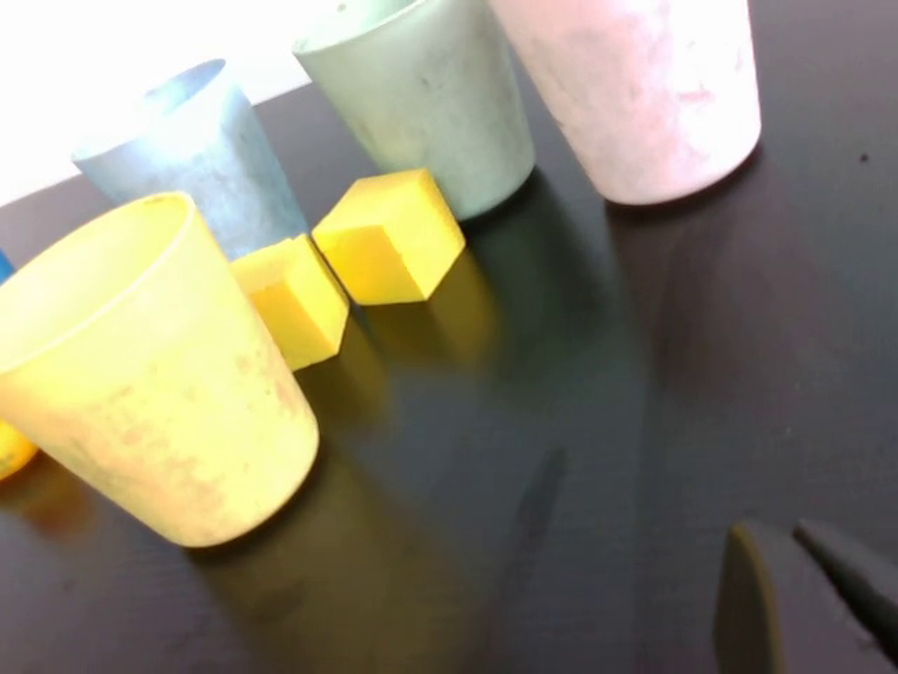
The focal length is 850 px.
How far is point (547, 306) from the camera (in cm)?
26.3
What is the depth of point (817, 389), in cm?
19.5
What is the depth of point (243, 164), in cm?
34.1
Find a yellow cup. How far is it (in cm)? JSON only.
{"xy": [148, 372], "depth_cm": 20.0}
